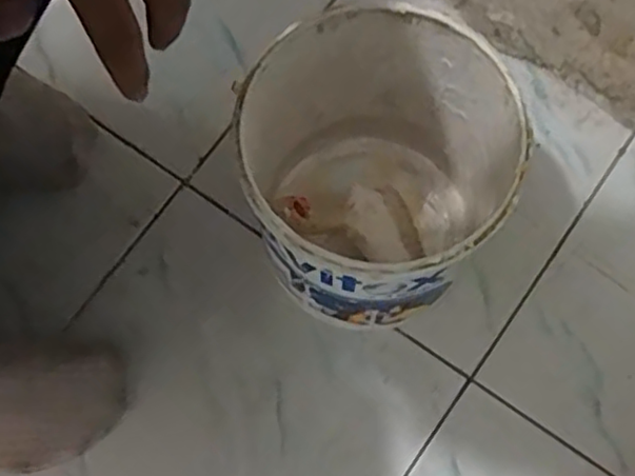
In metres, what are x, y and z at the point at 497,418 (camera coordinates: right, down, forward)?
(0.147, 0.148, 0.544)

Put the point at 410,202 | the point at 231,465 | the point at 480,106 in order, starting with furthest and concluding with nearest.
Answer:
the point at 410,202 > the point at 231,465 > the point at 480,106

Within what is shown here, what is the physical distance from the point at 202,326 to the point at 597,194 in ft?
1.198

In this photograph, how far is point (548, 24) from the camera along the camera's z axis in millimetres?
660

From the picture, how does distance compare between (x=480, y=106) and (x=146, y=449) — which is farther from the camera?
(x=146, y=449)

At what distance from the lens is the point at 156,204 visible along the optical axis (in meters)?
0.615

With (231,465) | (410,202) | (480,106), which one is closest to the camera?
(480,106)

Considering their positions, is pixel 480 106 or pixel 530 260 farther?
pixel 530 260

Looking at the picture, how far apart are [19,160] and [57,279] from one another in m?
0.108

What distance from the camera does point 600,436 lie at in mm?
537

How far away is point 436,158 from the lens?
1.971 ft

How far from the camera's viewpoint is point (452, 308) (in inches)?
22.48

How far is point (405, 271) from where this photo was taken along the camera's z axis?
1.307ft

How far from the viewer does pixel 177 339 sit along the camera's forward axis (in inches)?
22.29

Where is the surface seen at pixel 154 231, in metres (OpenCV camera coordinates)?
(-0.142, -0.004, 0.605)

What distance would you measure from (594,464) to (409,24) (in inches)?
14.34

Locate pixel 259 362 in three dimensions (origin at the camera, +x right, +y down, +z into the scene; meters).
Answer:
(-0.048, 0.103, 0.558)

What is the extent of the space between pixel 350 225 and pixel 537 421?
0.224 meters

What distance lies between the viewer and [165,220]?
60.9cm

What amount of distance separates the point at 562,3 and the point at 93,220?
1.565 feet

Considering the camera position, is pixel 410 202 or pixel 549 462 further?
pixel 410 202

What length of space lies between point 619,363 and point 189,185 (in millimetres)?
399

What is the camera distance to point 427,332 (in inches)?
22.31
